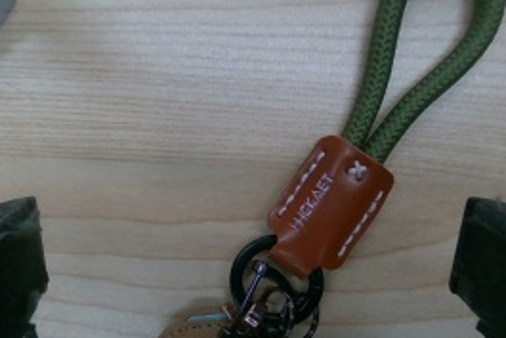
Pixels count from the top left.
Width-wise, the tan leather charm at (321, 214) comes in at 0.9 inches.
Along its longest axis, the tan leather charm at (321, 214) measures 1.5 inches.
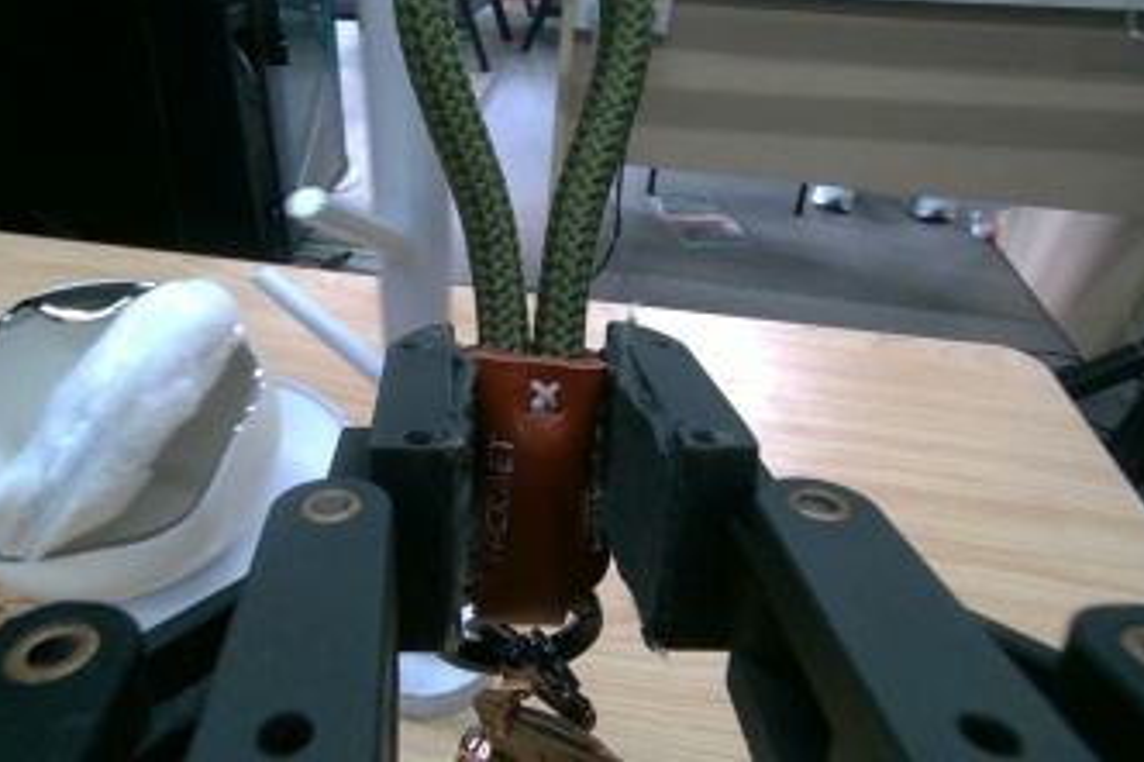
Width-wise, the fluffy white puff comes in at 1.5 inches.
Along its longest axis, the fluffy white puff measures 4.4 inches.
